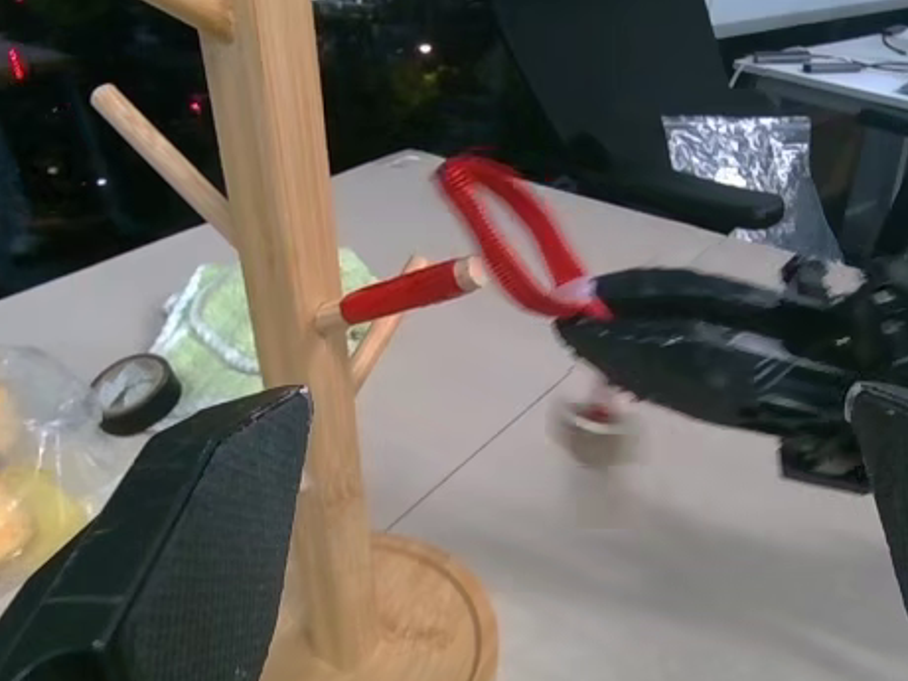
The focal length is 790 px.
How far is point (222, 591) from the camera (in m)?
0.073
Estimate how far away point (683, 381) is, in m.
0.209
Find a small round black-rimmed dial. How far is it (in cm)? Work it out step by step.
Position in the image: (133, 391)
Endpoints: (101, 414), (174, 370)
Size in the image = sqrt((174 - 101)^2 + (414 - 370)^2) = 85 px
Real size: about 4.9 cm
Depth = focal length * real size / size in the image = 790 * 4.9 / 85 = 45.5 cm
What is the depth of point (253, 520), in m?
0.081
